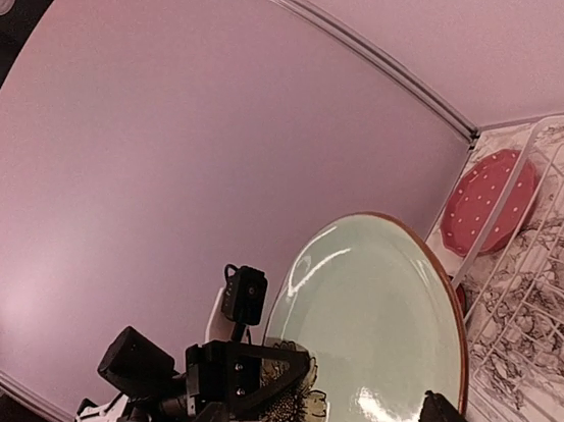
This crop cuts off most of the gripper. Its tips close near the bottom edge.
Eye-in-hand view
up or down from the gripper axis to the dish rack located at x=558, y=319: Down
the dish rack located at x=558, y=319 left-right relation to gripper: Right
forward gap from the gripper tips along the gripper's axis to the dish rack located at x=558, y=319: 18.2 cm
